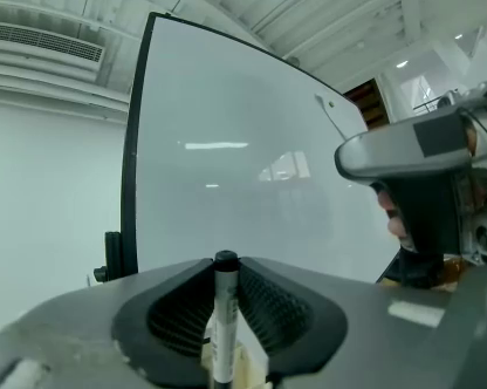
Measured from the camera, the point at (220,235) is 29.1 centimeters away.
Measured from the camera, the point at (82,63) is 92.7 centimeters away.
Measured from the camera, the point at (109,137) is 166.7 centimeters away.
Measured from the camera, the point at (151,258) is 22.1 centimeters away.
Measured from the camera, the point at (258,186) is 35.9 centimeters away.
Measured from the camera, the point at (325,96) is 68.9 centimeters away.
